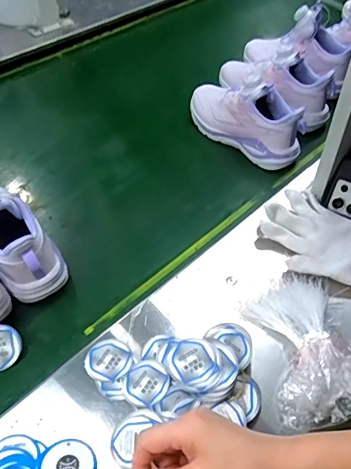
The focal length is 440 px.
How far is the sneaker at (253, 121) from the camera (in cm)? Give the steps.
Edge pixels: (193, 91), (300, 152)
True size across the line of sight ~ 20.2 cm
Size in the image = sqrt((300 - 193)**2 + (152 - 91)**2) = 123 px
Distance = focal length * true size / size in the image = 440 * 20.2 / 123 = 72.3 cm
